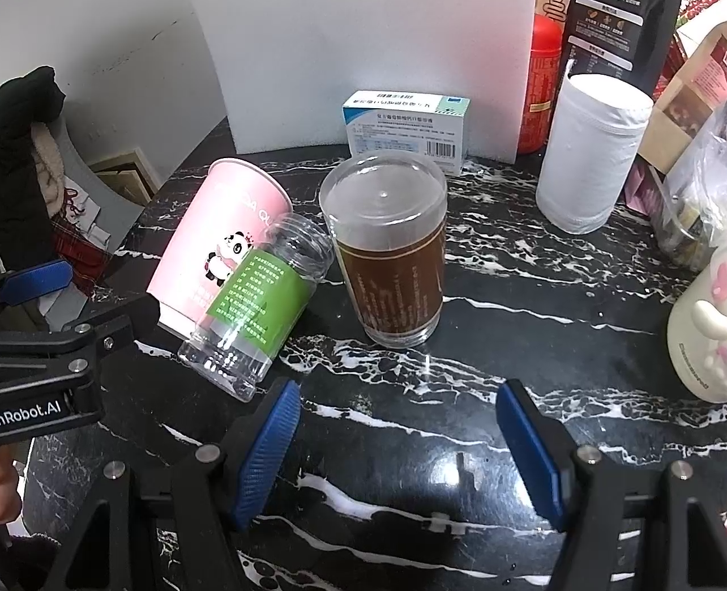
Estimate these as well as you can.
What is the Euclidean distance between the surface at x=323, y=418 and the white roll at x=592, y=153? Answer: The actual distance between the surface at x=323, y=418 and the white roll at x=592, y=153 is close to 27.3 cm.
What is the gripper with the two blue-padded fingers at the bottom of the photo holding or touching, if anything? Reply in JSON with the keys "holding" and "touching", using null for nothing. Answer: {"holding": null, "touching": null}
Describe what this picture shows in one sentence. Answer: An open robot gripper with blue finger pads reaches over a black marbled surface holding a pink panda cup, a clear container with a green label, a clear container with a brown label, a small box, a white cylinder and other items.
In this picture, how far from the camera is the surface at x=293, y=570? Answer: From the lens, the surface at x=293, y=570 is about 16.4 cm away.
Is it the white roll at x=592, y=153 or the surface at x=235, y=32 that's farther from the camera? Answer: Between the white roll at x=592, y=153 and the surface at x=235, y=32, the more distant from the lens is the surface at x=235, y=32.
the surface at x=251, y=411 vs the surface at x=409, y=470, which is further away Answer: Between the surface at x=251, y=411 and the surface at x=409, y=470, the more distant from the lens is the surface at x=251, y=411.
